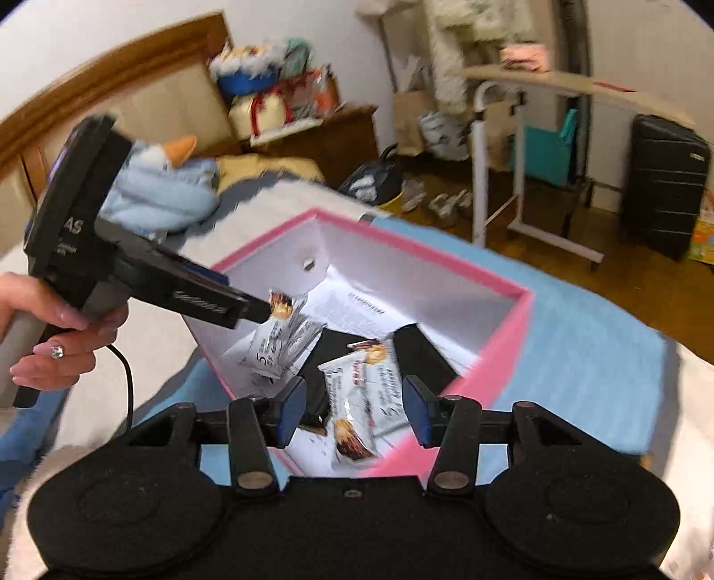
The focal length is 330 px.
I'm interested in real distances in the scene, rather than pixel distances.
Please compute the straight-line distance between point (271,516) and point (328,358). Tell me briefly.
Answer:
Around 11.9 inches.
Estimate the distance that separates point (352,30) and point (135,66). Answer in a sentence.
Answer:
I get 39.4 inches.
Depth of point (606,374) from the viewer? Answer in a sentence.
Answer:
It's 10.5 inches away.
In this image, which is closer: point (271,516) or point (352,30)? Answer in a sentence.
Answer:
Point (271,516) is nearer.
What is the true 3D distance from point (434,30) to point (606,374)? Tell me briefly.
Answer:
Somewhere around 47.0 inches.
